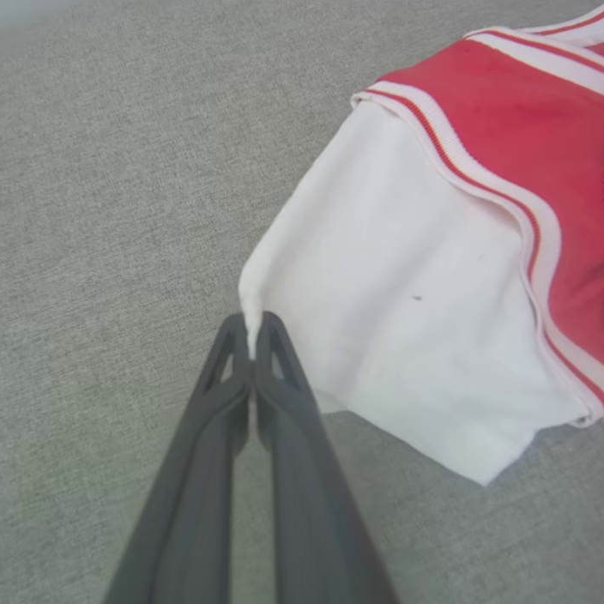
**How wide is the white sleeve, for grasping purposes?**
about 11.9 centimetres

